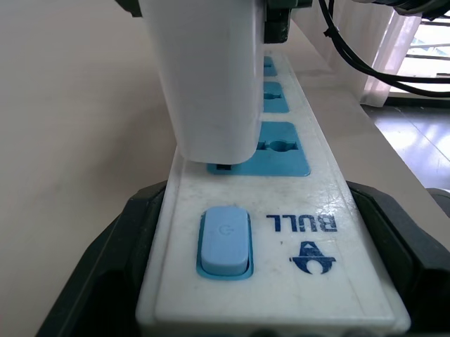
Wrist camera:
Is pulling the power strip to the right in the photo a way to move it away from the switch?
Yes
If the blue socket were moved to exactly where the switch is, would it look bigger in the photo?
Yes
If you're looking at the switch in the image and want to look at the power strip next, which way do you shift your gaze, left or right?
Right
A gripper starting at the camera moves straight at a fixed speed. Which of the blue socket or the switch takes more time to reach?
The blue socket
